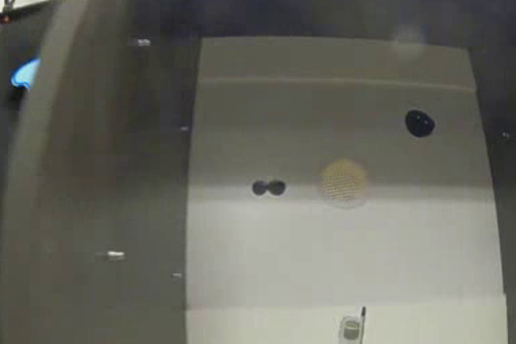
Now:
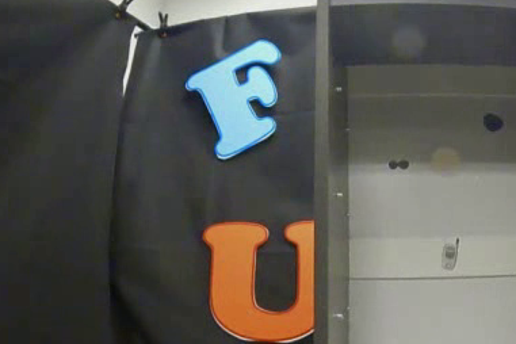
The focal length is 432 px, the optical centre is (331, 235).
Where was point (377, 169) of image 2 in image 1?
[234, 195]
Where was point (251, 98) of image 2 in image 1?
hidden
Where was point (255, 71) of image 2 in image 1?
hidden
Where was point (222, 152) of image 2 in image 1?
hidden
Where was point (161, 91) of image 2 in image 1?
out of view
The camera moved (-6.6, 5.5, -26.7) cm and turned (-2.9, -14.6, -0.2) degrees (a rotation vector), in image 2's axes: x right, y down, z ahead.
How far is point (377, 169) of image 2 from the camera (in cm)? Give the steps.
Match in image 1: (234, 195)
Lens distortion: too large to triangulate
Depth ≈ 71.1 cm
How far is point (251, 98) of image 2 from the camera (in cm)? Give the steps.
Match in image 1: hidden, so can't triangulate
Depth ≈ 99.3 cm
